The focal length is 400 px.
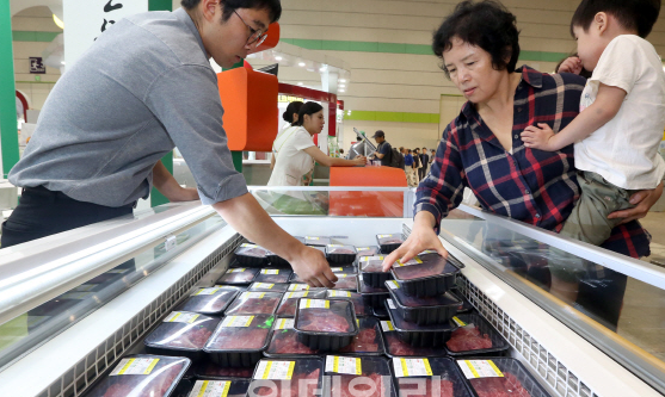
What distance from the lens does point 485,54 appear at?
1225mm

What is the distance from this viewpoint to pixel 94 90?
1.06 metres

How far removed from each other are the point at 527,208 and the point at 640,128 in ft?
1.33

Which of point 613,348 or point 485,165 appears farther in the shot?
point 485,165

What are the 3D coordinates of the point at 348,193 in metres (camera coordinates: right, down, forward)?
(0.10, -0.03, 2.58)

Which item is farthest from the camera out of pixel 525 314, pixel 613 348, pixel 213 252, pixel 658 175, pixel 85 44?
pixel 85 44

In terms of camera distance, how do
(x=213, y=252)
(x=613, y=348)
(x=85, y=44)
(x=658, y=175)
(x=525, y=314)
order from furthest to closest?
(x=85, y=44), (x=213, y=252), (x=658, y=175), (x=525, y=314), (x=613, y=348)

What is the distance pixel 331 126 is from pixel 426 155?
14.4 ft

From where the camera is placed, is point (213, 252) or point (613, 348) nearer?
point (613, 348)

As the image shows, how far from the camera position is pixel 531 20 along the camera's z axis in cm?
1375

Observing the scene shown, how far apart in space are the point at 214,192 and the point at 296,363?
474 mm

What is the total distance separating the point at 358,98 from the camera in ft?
48.1

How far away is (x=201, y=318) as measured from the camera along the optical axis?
1.17m

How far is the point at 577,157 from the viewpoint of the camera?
1.29 meters

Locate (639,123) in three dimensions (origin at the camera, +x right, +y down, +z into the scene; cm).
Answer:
(95, -23, 120)

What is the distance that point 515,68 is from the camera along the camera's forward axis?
138 centimetres

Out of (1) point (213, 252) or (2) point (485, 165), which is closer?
(2) point (485, 165)

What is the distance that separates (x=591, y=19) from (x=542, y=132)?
50cm

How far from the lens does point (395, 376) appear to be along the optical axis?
927 mm

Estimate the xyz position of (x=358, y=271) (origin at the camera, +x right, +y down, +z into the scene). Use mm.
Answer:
(110, 301, 1633)

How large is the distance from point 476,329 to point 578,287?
300 millimetres

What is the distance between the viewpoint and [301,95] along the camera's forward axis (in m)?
8.18

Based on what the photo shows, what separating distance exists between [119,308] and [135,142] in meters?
0.44
